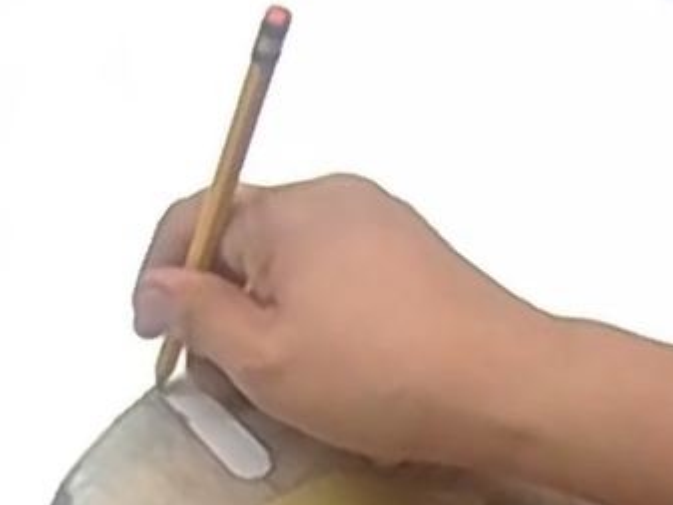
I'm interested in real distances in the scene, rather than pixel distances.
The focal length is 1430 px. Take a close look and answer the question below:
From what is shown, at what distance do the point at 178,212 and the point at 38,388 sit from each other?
0.125 meters

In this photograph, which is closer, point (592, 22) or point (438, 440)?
point (438, 440)

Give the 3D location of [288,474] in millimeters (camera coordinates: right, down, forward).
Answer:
(-15, 69, 441)

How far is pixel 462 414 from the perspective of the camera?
36.8 centimetres

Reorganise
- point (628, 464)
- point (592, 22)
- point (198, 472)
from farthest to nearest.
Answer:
point (592, 22), point (198, 472), point (628, 464)

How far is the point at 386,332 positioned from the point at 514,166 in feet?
0.816

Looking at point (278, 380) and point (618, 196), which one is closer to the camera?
point (278, 380)

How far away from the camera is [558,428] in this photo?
362 millimetres

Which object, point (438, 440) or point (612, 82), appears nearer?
point (438, 440)

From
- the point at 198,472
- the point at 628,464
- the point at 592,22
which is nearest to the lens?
the point at 628,464

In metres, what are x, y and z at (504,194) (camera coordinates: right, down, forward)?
(0.070, -0.024, 0.607)

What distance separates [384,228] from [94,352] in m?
0.161

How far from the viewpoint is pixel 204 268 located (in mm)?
413

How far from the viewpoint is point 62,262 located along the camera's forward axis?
532 millimetres

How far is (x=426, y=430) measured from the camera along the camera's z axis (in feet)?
1.219

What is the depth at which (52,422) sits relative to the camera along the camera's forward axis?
1.640 feet

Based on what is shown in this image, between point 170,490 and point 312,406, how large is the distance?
8.1 cm

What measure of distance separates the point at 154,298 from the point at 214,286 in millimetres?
22

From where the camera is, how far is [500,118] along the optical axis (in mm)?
605

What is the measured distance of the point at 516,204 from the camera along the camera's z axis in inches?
23.91

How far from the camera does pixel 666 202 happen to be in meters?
0.598

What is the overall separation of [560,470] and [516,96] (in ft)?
0.884

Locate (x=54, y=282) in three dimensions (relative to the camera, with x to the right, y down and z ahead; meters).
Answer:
(-0.105, 0.011, 0.529)
